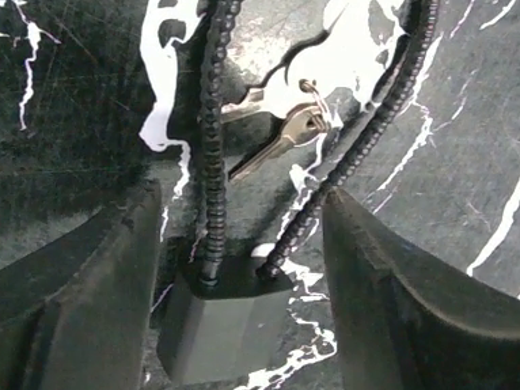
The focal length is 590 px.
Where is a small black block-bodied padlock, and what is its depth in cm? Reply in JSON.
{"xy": [224, 320], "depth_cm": 16.1}
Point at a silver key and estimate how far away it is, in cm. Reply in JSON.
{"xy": [304, 122], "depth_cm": 16.2}
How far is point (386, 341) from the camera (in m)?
0.08
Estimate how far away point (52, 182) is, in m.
0.14
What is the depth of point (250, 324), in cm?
16.6
